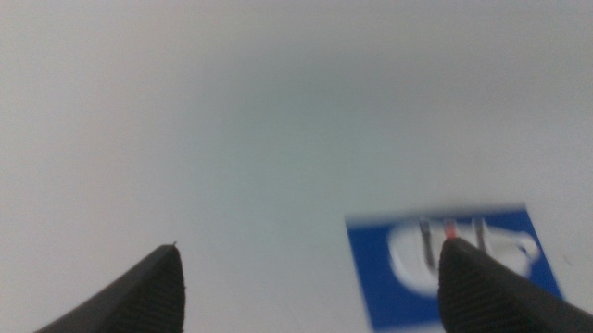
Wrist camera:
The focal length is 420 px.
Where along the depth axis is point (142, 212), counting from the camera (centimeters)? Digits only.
40.0
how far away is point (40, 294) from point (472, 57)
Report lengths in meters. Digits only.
0.566
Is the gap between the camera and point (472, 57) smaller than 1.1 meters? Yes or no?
yes
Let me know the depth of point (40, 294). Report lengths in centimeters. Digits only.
35.9
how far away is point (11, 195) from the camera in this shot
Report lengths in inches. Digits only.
15.8
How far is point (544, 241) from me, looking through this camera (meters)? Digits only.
0.419
